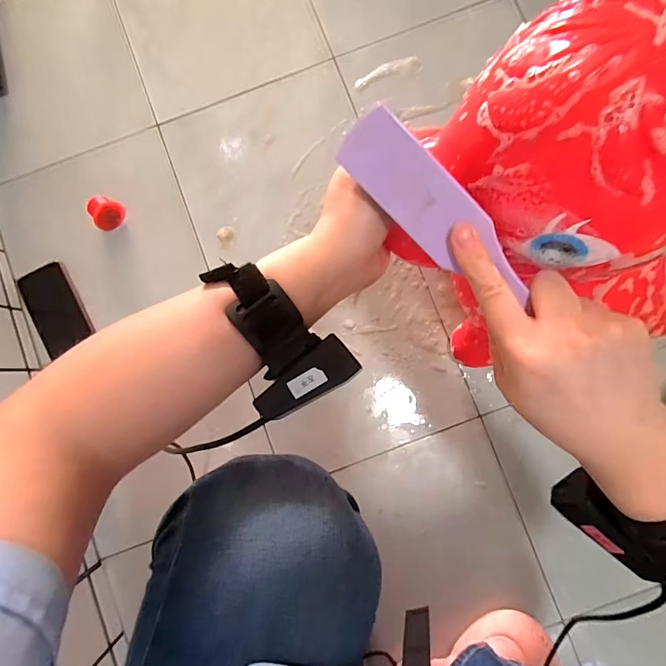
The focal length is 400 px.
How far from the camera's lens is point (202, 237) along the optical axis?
0.618 metres

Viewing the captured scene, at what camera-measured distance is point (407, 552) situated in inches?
22.46

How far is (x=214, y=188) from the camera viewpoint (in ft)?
2.029

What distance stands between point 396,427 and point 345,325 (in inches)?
6.59

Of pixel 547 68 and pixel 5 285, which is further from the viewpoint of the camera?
pixel 5 285

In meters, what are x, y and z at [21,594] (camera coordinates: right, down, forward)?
(-0.115, 0.097, 0.149)

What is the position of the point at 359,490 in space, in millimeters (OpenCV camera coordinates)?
(38, 222, 570)

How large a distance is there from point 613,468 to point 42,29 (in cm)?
94.0

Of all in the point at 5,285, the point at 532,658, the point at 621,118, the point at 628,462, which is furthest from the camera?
the point at 5,285

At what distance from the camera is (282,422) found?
58.6cm

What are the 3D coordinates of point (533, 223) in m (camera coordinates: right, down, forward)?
(0.109, -0.060, 0.220)

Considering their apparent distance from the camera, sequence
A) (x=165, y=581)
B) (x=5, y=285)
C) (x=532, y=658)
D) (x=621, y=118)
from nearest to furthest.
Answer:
(x=621, y=118), (x=165, y=581), (x=532, y=658), (x=5, y=285)

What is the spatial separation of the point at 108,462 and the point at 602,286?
0.375 meters

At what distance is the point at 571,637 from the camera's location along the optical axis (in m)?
0.542

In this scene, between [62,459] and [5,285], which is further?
[5,285]

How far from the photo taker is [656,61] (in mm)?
168

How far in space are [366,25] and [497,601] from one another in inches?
34.54

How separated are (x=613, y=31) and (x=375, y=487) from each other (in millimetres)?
535

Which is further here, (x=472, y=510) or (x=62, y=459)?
(x=472, y=510)

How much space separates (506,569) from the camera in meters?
0.566

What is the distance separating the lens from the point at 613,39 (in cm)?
17.5

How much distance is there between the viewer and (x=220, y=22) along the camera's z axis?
0.636 m

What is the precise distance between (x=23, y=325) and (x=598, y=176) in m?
0.710
